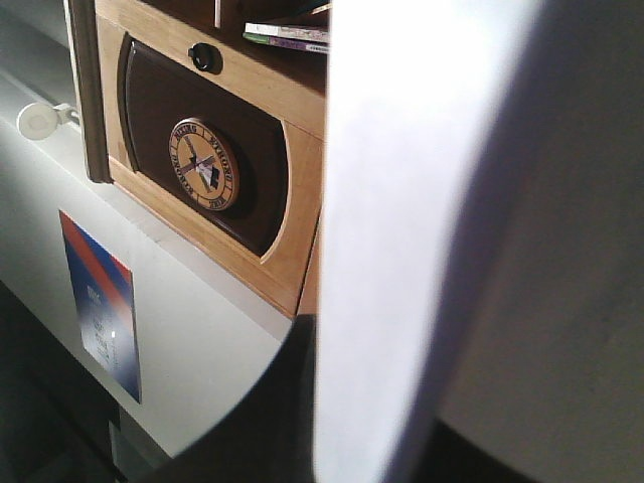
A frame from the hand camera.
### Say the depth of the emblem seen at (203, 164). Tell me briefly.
35.0in from the camera.

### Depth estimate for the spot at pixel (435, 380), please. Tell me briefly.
About 2.5in.

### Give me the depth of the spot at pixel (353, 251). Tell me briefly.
Maybe 2.3in.

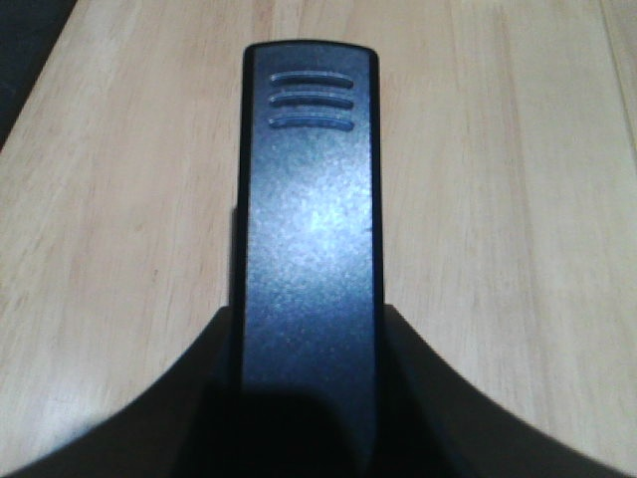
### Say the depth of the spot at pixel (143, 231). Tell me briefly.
7.8in from the camera.

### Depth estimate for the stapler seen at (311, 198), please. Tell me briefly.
About 3.9in.

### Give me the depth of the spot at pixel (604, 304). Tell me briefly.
Maybe 7.0in.

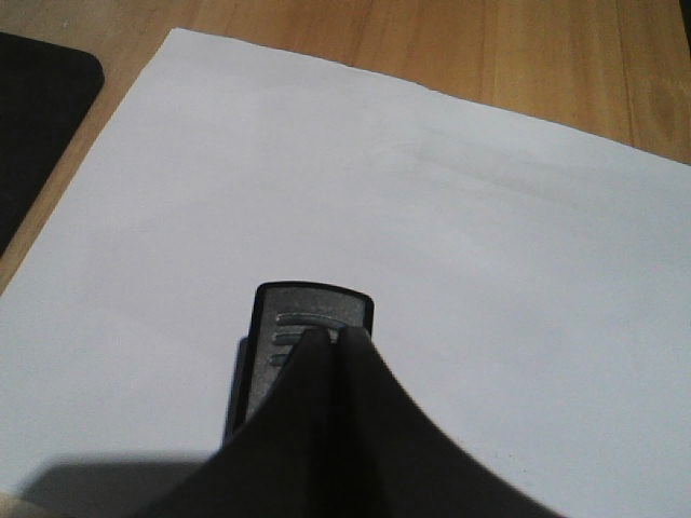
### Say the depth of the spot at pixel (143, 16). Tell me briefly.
11.5in from the camera.

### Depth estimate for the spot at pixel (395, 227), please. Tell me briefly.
About 9.3in.

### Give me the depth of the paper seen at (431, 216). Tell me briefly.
Maybe 9.4in.

